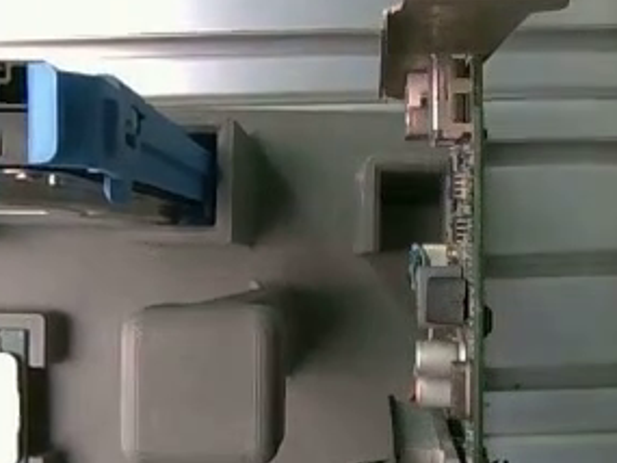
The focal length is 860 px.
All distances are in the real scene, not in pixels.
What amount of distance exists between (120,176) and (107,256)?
0.140 m

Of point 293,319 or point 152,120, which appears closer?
point 152,120

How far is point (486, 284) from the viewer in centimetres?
29.6

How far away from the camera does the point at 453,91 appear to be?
148mm

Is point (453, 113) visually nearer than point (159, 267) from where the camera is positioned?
Yes

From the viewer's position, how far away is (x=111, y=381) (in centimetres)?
29.9

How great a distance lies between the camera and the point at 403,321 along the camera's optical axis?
29.3 cm

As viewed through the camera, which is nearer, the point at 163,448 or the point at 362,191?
the point at 163,448

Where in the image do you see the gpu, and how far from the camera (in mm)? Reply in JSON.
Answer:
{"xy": [447, 286], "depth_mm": 152}

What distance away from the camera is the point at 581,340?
29.2 cm

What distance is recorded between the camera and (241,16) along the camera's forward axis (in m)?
0.306

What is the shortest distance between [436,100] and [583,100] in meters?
0.164

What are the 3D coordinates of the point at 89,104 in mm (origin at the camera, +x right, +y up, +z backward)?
(-36, 21, -148)

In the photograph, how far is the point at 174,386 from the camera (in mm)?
156

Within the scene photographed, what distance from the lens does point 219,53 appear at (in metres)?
0.306

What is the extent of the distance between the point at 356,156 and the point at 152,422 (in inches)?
6.23

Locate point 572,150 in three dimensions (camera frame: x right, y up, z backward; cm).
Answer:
(9.3, 2.9, -29.4)

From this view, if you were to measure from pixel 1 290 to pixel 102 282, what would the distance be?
35mm
